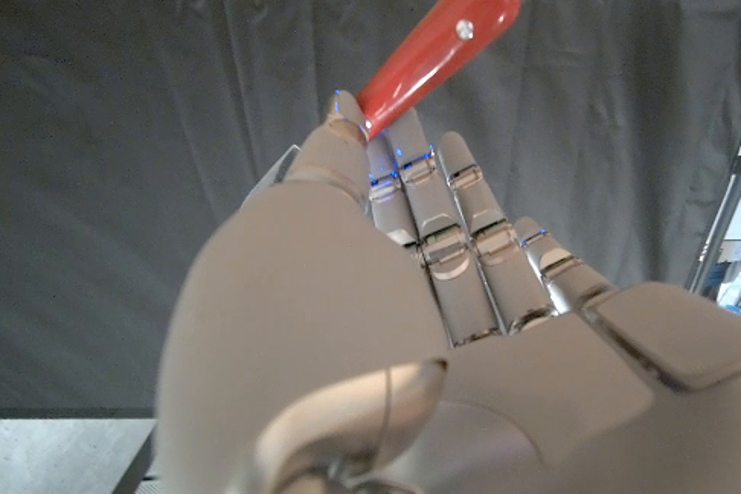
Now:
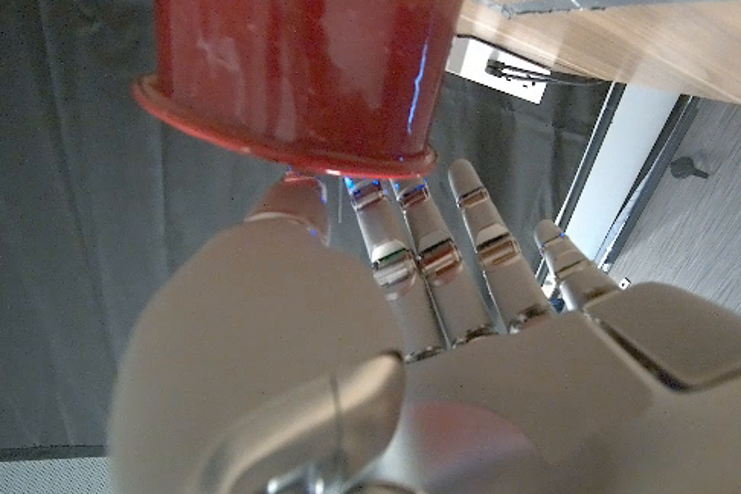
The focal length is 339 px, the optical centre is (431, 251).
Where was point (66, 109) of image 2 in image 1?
[248, 97]
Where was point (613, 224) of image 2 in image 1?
out of view
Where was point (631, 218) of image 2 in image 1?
out of view
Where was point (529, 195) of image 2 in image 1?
[707, 103]
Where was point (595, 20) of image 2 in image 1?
out of view
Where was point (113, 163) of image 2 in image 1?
[284, 142]
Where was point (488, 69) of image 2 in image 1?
out of view
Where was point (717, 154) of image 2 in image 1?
out of view
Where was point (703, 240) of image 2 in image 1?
out of view
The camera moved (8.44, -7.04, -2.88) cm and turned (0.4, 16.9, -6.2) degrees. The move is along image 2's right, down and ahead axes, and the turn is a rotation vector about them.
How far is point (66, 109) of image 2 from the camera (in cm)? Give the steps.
Same point in image 1: (248, 97)
Lens distortion: small, but non-square pixels can throw off triangulation
Depth ≈ 41.8 cm
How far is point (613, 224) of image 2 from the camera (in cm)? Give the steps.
Same point in image 1: out of view, so can't triangulate
Depth ≈ 176.5 cm
